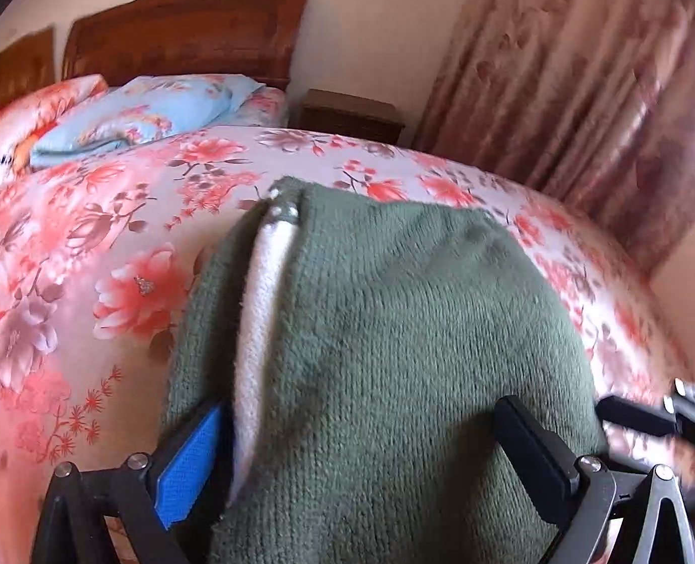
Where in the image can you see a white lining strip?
[261,317]

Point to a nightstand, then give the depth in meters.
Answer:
(351, 116), 1.232 meters

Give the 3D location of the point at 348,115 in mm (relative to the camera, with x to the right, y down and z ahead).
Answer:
(-2, -741, 1225)

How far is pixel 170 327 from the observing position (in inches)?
6.35

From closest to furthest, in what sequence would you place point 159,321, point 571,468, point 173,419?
point 571,468, point 173,419, point 159,321

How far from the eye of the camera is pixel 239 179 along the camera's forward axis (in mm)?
279

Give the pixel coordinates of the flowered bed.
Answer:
[90, 267]

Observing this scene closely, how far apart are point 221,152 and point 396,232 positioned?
266 millimetres

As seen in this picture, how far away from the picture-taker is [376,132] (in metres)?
1.284

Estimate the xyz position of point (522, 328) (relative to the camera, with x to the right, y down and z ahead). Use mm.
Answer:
(75, 19, 116)

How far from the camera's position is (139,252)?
0.628ft

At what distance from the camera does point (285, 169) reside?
1.012ft

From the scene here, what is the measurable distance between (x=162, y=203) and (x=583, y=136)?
73.3 cm

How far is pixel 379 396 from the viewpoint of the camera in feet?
0.297

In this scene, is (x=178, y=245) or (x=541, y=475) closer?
(x=541, y=475)

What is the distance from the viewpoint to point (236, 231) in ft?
0.470

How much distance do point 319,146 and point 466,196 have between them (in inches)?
7.78

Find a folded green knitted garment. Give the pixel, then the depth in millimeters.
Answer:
[391, 357], 100 millimeters

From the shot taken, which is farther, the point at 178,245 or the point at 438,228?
the point at 178,245

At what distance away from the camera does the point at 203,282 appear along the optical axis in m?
0.122

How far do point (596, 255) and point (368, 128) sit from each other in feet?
3.751
